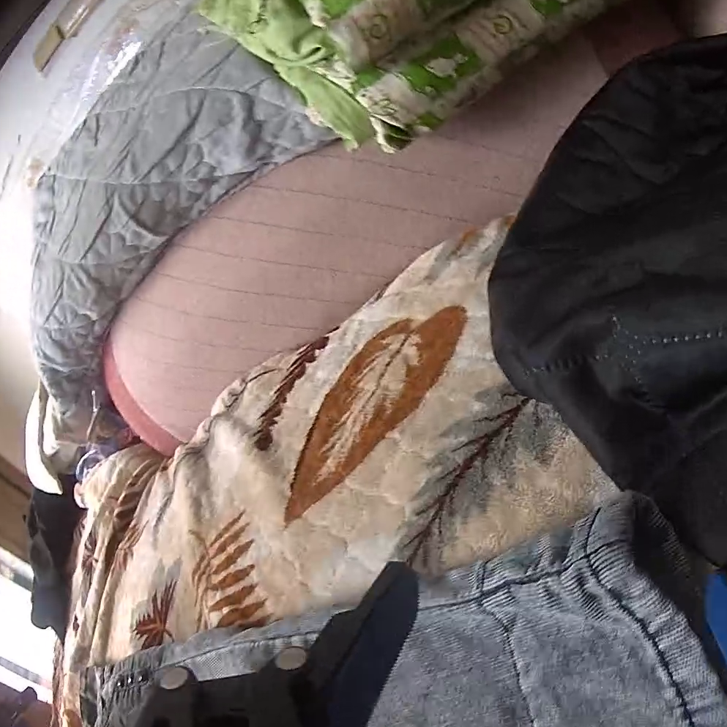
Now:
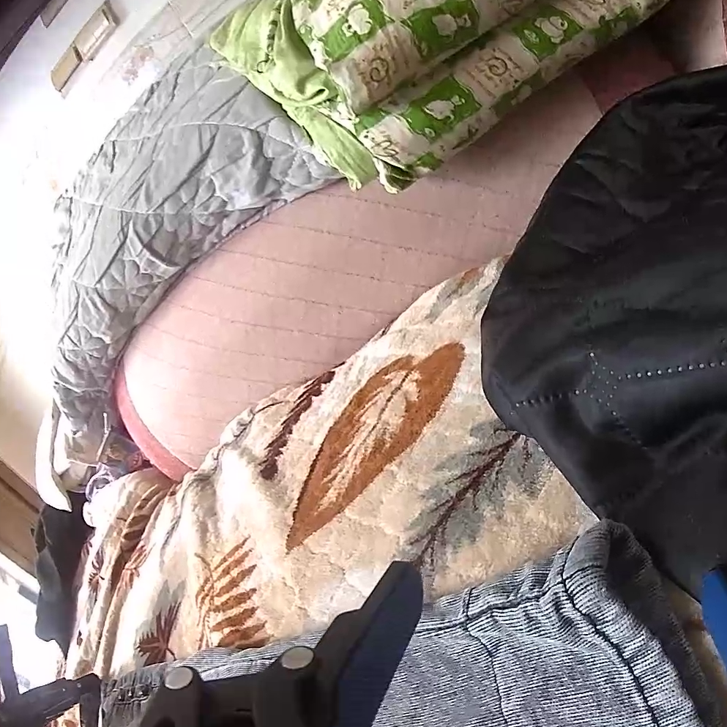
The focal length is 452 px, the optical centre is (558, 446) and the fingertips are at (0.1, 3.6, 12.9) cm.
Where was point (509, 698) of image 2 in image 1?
[527, 674]
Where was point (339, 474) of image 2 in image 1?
[338, 443]
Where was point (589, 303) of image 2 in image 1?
[606, 265]
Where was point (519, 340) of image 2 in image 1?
[534, 302]
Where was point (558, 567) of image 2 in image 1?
[580, 541]
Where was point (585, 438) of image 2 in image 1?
[606, 405]
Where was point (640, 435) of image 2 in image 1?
[663, 402]
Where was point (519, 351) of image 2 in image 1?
[534, 312]
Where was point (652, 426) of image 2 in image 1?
[676, 393]
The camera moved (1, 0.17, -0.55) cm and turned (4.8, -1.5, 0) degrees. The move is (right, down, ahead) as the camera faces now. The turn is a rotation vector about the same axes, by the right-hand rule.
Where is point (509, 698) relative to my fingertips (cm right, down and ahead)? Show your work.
Match in image 1: (527, 674)
Lens distortion: too large to triangulate
Estimated depth ≈ 13.7 cm
Right of the camera ≈ -1.7 cm
Down from the camera ≈ 8.6 cm
From the fingertips = (right, down, depth) - fingertips = (-1.7, 8.6, 13.7) - (0.1, 3.6, 12.9) = (-1.8, 5.0, 0.8) cm
Would the fingertips close on that exact spot? no
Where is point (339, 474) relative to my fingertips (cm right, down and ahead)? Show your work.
Match in image 1: (338, 443)
Lens distortion: large, but it has little effect on this depth
Corrected for the turn = (338, 443) rotated by (-4.8, 1.5, 0) degrees = (352, 481)
Shift in x = 352 - 339 = 13 px
Pixels from centre = 352 - 558 = -206 px
Depth = (focal length · move right - pixels from centre · move ahead) / shift = (452 · 1 - (-206) · (-0.55)) / 13 = (452 - 113.3) / 13 = 338.7 / 13 = 26.1 cm
Right of the camera ≈ -13.9 cm
Down from the camera ≈ 1.8 cm
From the fingertips = (right, down, depth) - fingertips = (-13.9, 1.8, 26.1) - (0.1, 3.6, 12.9) = (-14.0, -1.8, 13.2) cm
Would the fingertips close on that exact spot? no
